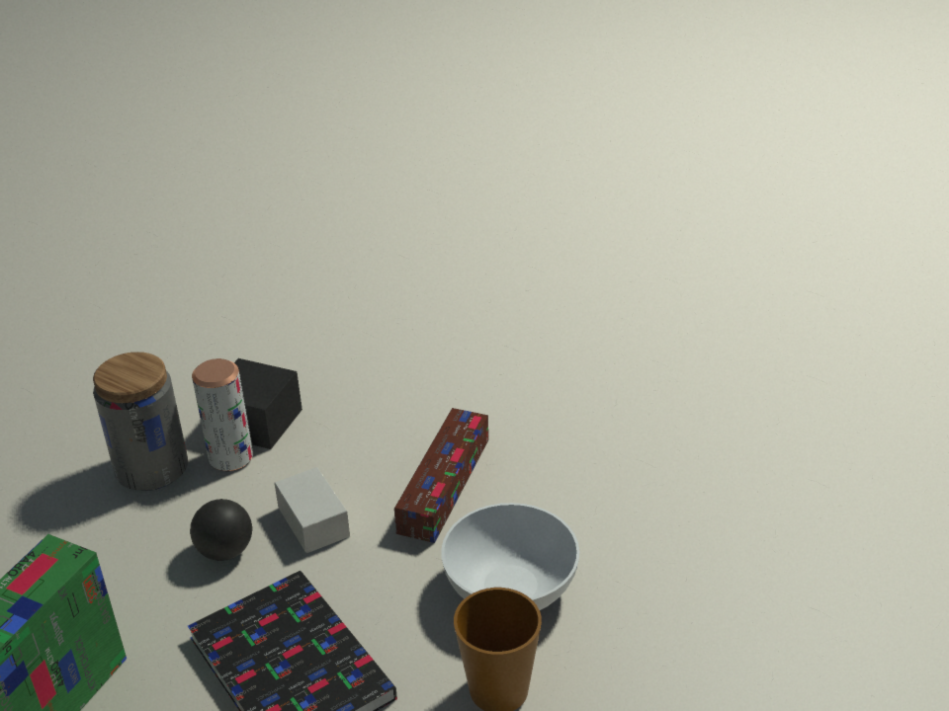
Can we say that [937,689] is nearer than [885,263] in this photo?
Yes

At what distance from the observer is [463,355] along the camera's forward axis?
1668mm

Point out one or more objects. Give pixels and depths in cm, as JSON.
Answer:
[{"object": "cup", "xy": [497, 631], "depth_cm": 122.1}]

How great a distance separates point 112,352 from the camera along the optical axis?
5.557ft

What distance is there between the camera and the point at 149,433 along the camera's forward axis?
1.416m

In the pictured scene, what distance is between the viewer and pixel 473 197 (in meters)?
2.009

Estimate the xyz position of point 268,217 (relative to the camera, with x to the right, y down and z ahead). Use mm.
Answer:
(-324, -217, 1973)

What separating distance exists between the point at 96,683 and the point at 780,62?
1.745 meters

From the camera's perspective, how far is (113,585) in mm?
1350

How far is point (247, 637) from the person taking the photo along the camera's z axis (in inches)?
49.70

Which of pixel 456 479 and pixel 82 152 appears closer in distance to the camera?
pixel 456 479

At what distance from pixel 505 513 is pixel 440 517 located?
7.8 centimetres

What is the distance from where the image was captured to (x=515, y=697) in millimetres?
1190

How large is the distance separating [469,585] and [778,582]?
1.074 feet

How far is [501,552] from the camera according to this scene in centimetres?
136.2

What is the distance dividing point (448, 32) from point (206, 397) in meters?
1.362

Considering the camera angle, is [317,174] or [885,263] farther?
[317,174]

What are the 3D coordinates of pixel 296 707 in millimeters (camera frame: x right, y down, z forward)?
(-169, 334, 1191)
